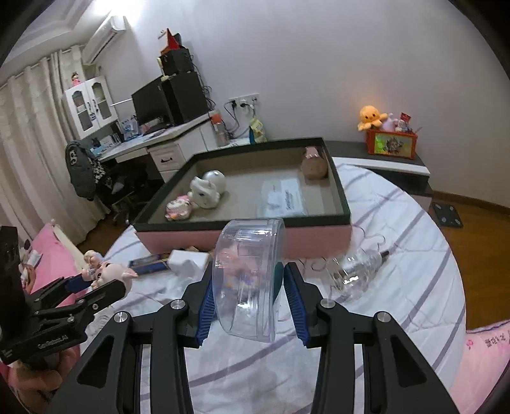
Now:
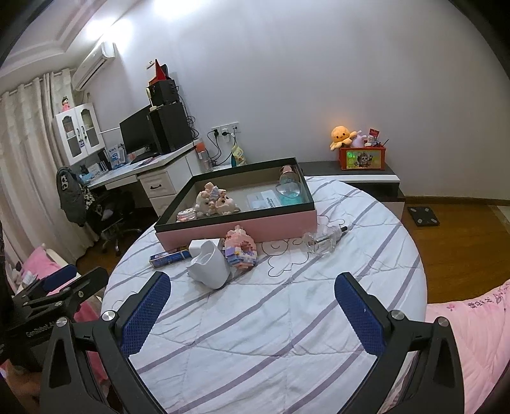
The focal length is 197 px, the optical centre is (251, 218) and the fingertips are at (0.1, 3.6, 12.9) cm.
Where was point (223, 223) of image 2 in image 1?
[216, 231]
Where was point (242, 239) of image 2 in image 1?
[238, 265]
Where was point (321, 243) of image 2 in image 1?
[351, 276]
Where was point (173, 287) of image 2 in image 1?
[149, 309]
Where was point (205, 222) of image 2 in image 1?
[193, 227]
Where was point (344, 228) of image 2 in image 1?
[384, 253]
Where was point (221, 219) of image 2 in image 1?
[214, 225]
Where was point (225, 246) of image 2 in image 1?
[214, 271]
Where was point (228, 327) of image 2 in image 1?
[207, 383]
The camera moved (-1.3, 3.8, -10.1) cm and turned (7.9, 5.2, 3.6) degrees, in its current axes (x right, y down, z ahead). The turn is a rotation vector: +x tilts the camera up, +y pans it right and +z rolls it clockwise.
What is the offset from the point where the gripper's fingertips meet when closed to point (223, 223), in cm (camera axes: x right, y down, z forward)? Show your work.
Same point in image 1: (216, 231)
Lens distortion: small
With the camera's turn undone = (216, 231) rotated by (-7.9, -5.2, -3.6) degrees = (198, 262)
Parallax in y = 262 − 223 = 39 px
Pixels from centre = 262 − 218 = 44 px
Depth = (focal length × move down − pixels from centre × move ahead) / parallax = (197 × 3.8 − 44 × (-10.1)) / 39 = (748.6 − (-444.4)) / 39 = 1193 / 39 = 30.6 cm
Right of the camera = (x − centre x) × depth / focal length = (223 − 251) × 30.6 / 197 = -4.3 cm
Down from the camera = (y − centre y) × depth / focal length = (223 − 218) × 30.6 / 197 = 0.8 cm
Offset = (right, down, depth) − fingertips = (-4.3, 0.8, 30.6) − (0.1, 3.6, 12.9) = (-4.4, -2.8, 17.7) cm
Between the fingers? no
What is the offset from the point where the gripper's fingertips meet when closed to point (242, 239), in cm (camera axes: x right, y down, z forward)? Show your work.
Same point in image 1: (238, 265)
Lens distortion: small
With the camera's turn undone = (238, 265) rotated by (-7.9, -5.2, -3.6) degrees = (223, 297)
Parallax in y = 297 − 239 = 58 px
Pixels from centre = 297 − 218 = 79 px
Depth = (focal length × move down − pixels from centre × move ahead) / parallax = (197 × 3.8 − 79 × (-10.1)) / 58 = (748.6 − (-797.9)) / 58 = 1546.5 / 58 = 26.7 cm
Right of the camera = (x − centre x) × depth / focal length = (242 − 251) × 26.7 / 197 = -1.2 cm
Down from the camera = (y − centre y) × depth / focal length = (239 − 218) × 26.7 / 197 = 2.8 cm
Offset = (right, down, depth) − fingertips = (-1.2, 2.8, 26.7) − (0.1, 3.6, 12.9) = (-1.3, -0.8, 13.8) cm
Between the fingers? no
